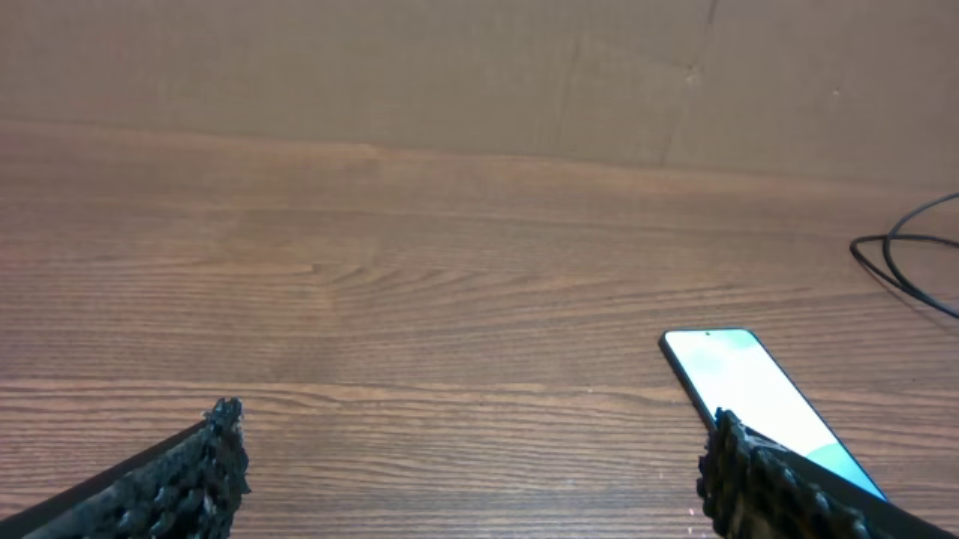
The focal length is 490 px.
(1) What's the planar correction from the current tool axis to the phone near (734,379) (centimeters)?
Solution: Right: 17.3 cm and down: 14.0 cm.
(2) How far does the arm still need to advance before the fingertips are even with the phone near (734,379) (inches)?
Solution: 7.6 in.
